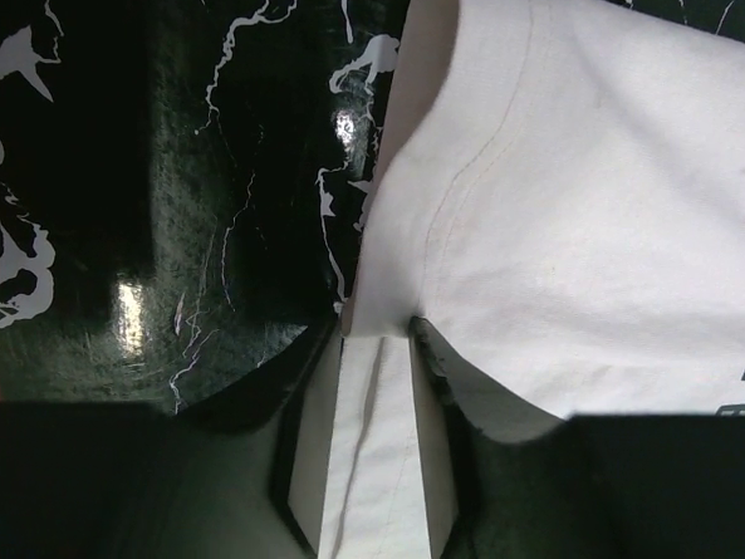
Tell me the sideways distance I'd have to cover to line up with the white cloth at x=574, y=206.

right: 63 mm

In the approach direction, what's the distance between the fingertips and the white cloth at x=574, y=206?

around 31 mm

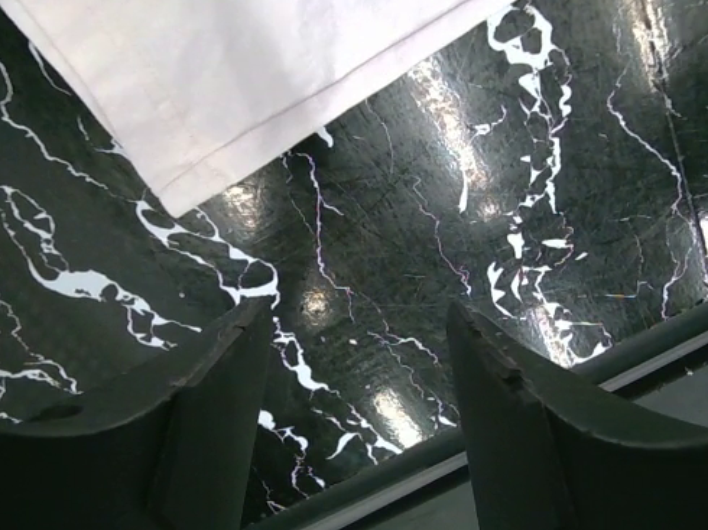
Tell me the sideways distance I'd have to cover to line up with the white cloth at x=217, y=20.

left: 55 mm

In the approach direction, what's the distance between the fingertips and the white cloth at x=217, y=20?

around 117 mm

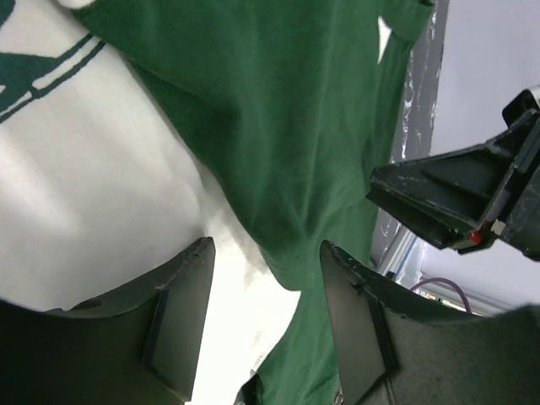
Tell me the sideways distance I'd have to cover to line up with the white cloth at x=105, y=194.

left: 52 mm

